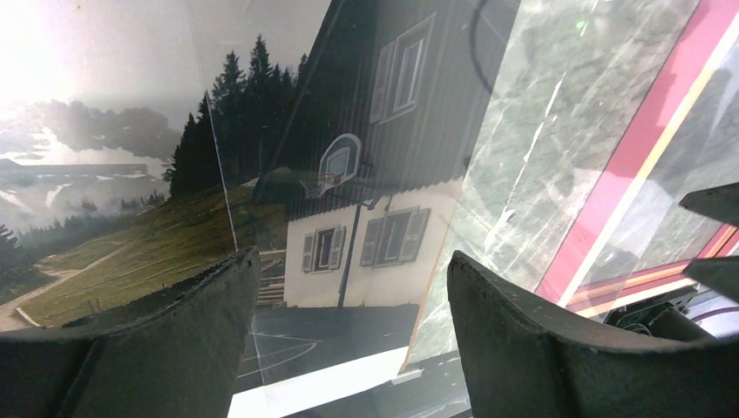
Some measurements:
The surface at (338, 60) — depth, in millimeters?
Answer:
About 134 mm.
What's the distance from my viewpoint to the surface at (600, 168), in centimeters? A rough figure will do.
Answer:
26 cm or so.
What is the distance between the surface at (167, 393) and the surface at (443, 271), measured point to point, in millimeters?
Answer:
It comes to 183 mm.
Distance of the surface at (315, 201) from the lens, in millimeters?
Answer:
Roughly 161 mm.
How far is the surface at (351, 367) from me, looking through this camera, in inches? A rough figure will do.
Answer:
Roughly 10 in from the viewpoint.
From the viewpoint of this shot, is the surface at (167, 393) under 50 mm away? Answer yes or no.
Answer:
no
